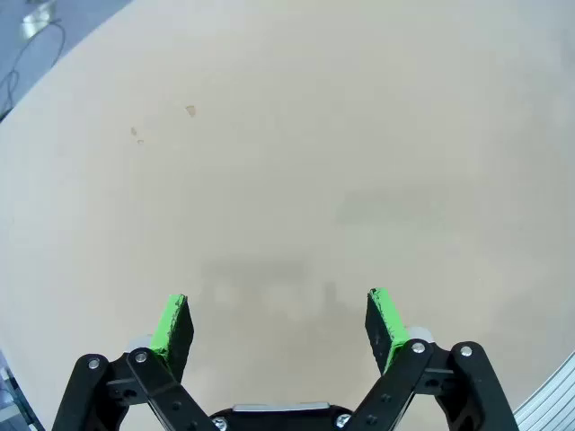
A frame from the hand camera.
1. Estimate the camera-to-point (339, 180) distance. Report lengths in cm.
25.1
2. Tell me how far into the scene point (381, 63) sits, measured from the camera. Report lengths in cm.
25.5
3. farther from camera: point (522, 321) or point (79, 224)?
point (79, 224)
